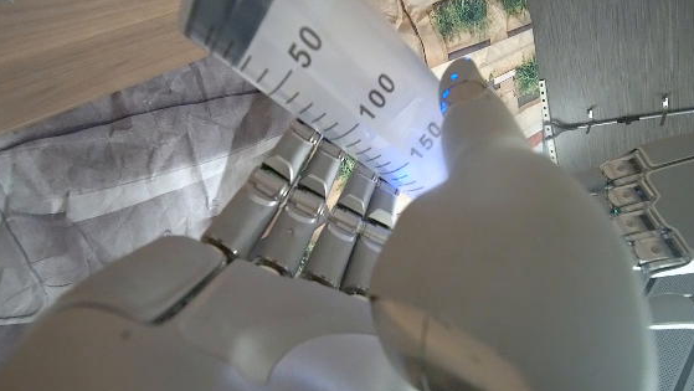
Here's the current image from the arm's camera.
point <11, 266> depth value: 35.5cm
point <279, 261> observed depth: 9.4cm
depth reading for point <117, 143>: 40.8cm
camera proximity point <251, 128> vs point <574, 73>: point <251, 128>
